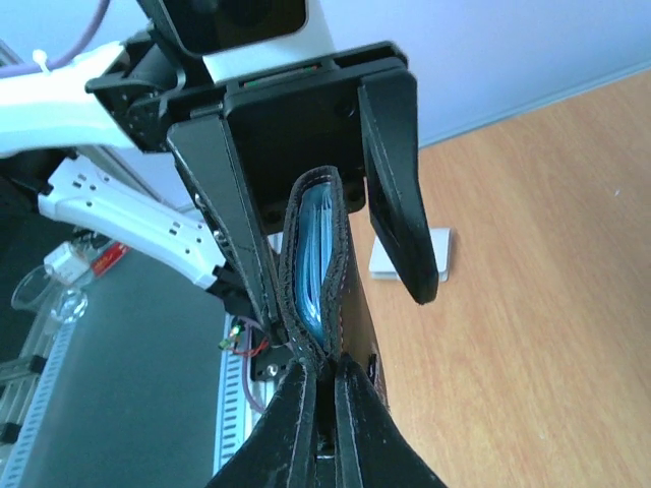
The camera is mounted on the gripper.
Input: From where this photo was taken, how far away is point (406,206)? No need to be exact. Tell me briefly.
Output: The distance from the camera to point (406,206) is 13 cm.
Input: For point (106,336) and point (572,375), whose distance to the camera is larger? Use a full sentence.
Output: In terms of distance to the camera, between point (106,336) and point (572,375) the larger belongs to point (106,336).
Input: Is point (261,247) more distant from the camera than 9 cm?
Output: yep
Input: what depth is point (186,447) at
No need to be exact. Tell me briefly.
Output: Point (186,447) sits 51 cm from the camera.
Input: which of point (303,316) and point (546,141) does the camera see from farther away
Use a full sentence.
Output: As for point (303,316) and point (546,141), the farther away is point (546,141).
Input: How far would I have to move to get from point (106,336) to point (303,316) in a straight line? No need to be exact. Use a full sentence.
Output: In the real scene, point (106,336) and point (303,316) are separated by 73 cm, point to point.
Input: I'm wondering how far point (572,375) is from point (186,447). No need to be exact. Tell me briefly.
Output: Point (186,447) and point (572,375) are 46 cm apart.
